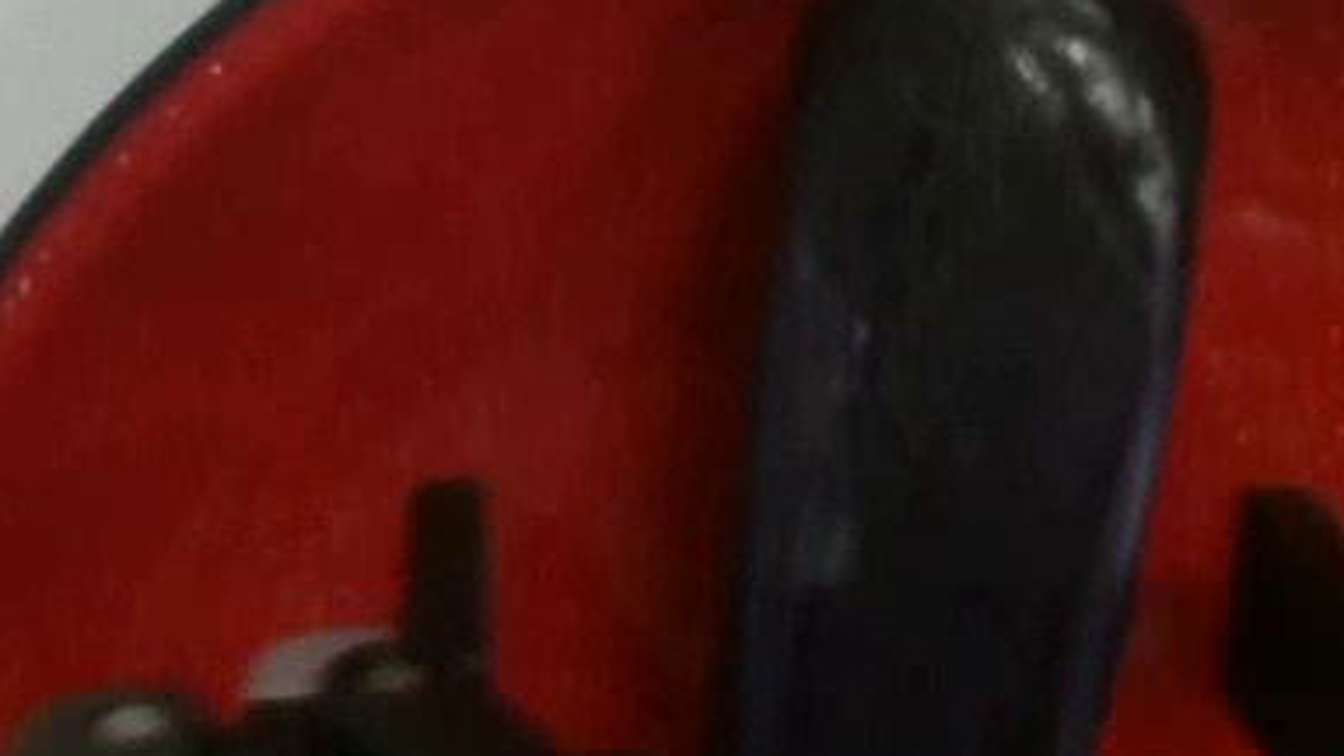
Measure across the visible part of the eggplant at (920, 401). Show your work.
Physical span ≈ 3.5 cm
Edge pixels: (758, 382), (1168, 432)
Span in pixels = √((1168 − 758)² + (432 − 382)²) = 413 px
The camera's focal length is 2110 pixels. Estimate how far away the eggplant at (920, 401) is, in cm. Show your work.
Depth = focal length × physical span / span in pixels = 2110 × 3.5 / 413 = 17.9 cm
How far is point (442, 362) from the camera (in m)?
0.222
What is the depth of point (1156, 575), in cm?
21.3
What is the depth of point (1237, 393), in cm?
21.4
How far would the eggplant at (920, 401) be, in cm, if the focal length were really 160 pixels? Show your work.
Depth = focal length × physical span / span in pixels = 160 × 3.5 / 413 = 1.4 cm
